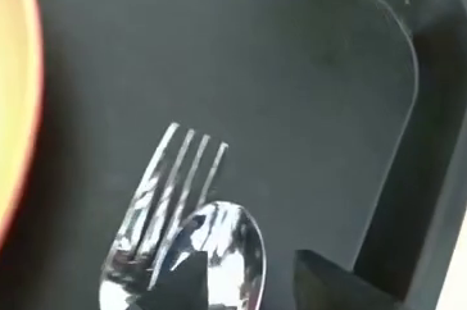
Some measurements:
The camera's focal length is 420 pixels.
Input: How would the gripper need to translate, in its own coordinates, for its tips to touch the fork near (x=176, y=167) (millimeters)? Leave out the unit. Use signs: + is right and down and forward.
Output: -23, -13, 48
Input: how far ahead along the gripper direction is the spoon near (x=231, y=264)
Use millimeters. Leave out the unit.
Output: 23
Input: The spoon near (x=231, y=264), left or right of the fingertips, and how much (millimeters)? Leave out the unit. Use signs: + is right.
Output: -3
